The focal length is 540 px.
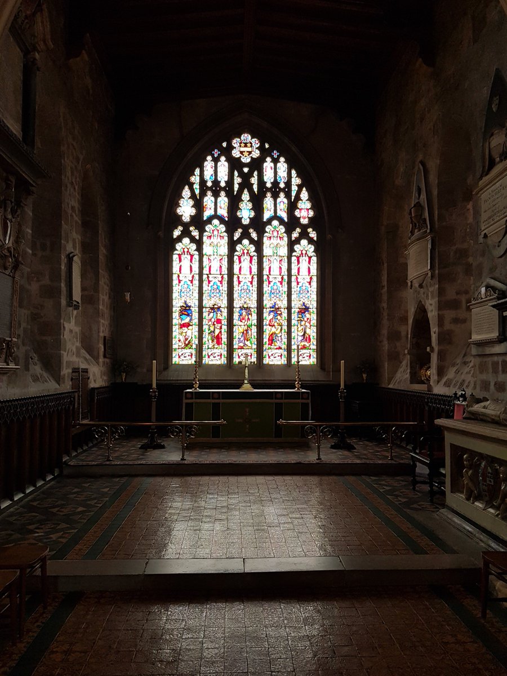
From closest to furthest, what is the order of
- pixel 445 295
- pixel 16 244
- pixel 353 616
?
pixel 353 616 → pixel 16 244 → pixel 445 295

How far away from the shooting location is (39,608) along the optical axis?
3.24 metres

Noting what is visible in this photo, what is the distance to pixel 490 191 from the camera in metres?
6.15

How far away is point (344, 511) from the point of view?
5.06 meters

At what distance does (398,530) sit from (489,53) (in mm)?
5634

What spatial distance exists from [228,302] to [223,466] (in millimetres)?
5086

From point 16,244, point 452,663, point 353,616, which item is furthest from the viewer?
point 16,244

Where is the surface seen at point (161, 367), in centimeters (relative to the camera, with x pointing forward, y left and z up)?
(1098, 187, -59)

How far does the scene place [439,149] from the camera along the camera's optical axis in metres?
7.84

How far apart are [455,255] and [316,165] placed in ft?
14.9

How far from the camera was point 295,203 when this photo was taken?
11617 millimetres

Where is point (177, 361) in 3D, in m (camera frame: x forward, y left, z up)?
(11.21, 1.60, -0.49)

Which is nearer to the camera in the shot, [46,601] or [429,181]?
[46,601]

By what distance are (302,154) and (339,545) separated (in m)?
9.09

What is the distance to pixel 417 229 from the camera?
8.63m

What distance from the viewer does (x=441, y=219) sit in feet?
26.2

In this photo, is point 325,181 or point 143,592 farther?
point 325,181

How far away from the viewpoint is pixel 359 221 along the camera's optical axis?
11.4 metres

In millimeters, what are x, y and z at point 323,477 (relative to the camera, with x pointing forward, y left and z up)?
(6672, -865, -1734)

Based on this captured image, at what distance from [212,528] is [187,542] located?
0.39m

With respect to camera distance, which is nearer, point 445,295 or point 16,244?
point 16,244

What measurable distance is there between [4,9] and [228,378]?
797 cm

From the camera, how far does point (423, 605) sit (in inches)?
130
